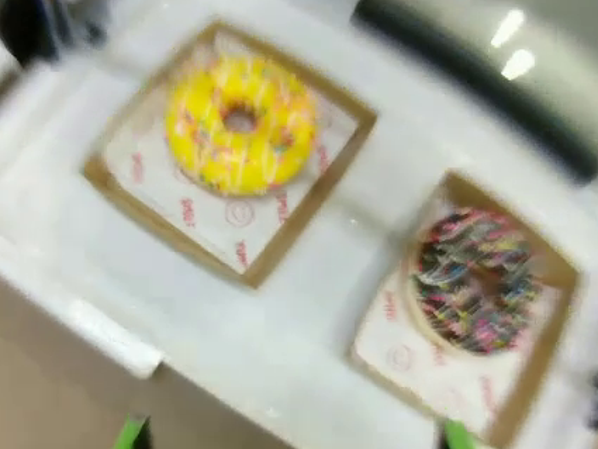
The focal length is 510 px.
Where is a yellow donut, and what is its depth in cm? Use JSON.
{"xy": [251, 161], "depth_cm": 29.6}
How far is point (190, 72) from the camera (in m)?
0.30
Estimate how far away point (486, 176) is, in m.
0.35
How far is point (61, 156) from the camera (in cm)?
30.7
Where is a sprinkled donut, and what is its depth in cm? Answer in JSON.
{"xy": [472, 287], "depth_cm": 29.2}
